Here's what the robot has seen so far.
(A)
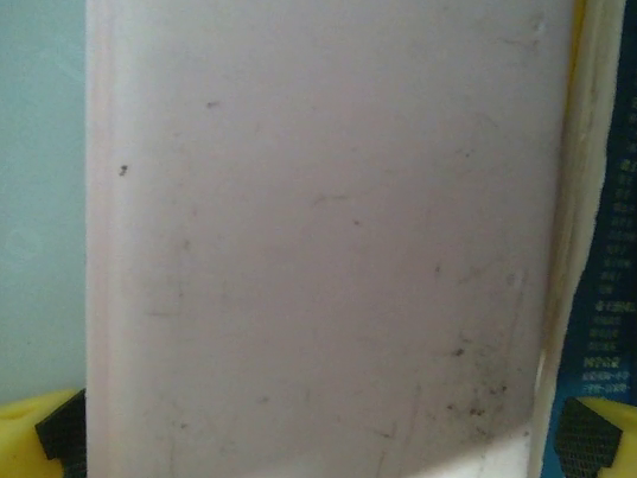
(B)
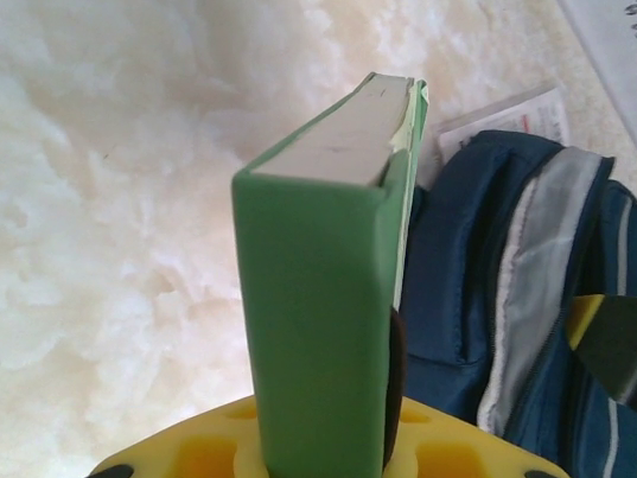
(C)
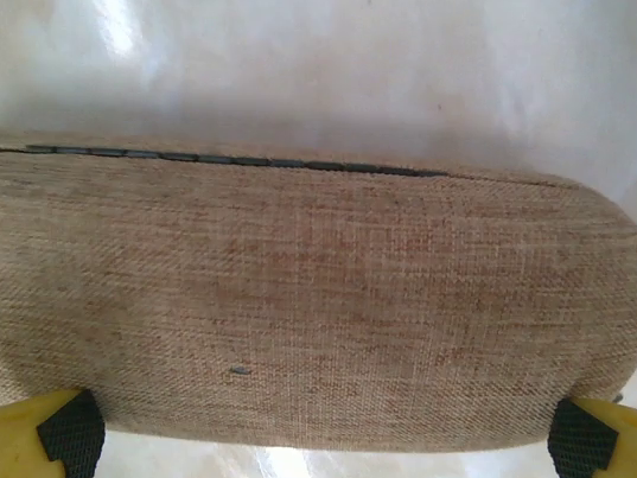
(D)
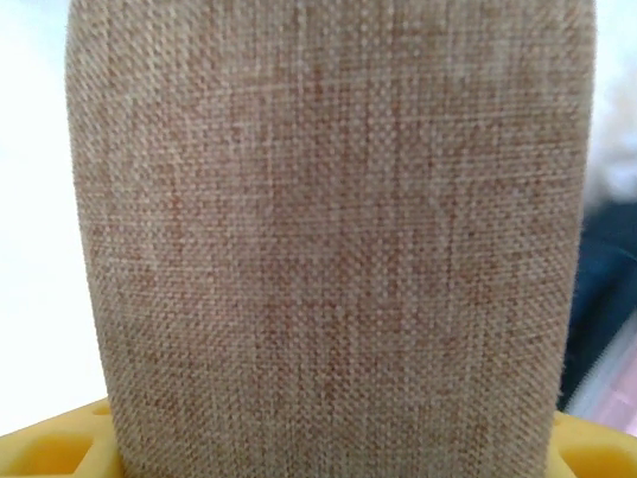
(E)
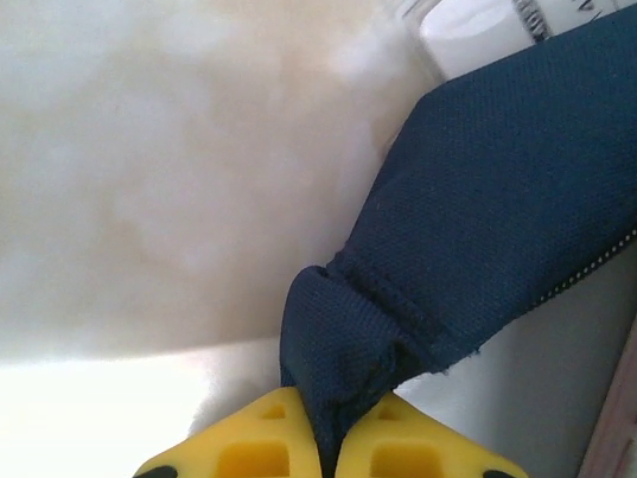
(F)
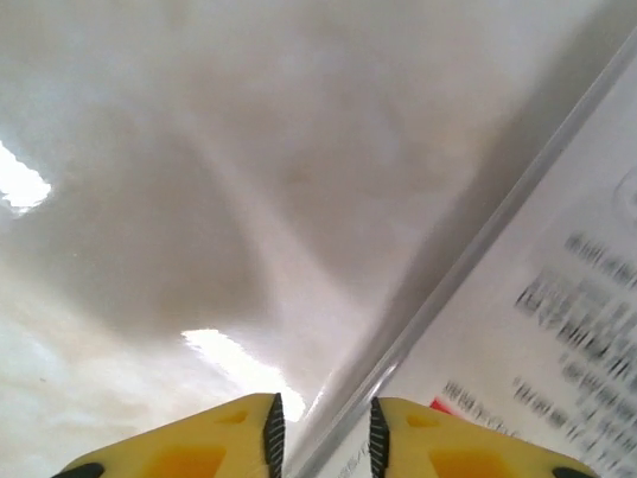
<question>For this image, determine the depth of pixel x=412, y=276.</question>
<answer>114 millimeters</answer>
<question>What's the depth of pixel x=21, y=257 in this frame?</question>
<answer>90 millimeters</answer>
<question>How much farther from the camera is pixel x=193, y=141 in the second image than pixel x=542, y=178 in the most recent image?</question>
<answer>125 millimeters</answer>
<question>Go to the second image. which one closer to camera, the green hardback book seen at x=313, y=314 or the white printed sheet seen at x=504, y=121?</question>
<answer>the green hardback book</answer>
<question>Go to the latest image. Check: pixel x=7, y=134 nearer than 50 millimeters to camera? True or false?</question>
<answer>false</answer>
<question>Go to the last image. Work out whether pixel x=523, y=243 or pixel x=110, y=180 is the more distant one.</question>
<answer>pixel x=523, y=243</answer>
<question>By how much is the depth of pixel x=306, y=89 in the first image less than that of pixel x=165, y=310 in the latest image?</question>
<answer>27 millimeters</answer>
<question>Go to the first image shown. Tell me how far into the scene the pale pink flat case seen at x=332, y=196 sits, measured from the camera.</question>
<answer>78 millimeters</answer>
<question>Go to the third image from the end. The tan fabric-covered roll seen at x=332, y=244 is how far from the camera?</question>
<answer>46 millimeters</answer>
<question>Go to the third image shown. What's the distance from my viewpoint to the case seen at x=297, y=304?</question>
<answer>81 millimeters</answer>
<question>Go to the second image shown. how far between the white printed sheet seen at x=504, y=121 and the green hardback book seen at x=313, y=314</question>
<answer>409 millimeters</answer>
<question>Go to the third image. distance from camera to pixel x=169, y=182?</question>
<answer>84 millimeters</answer>
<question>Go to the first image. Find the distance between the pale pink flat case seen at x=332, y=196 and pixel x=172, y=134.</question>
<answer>27 millimeters</answer>
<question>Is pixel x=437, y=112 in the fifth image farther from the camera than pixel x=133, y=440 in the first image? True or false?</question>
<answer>true</answer>
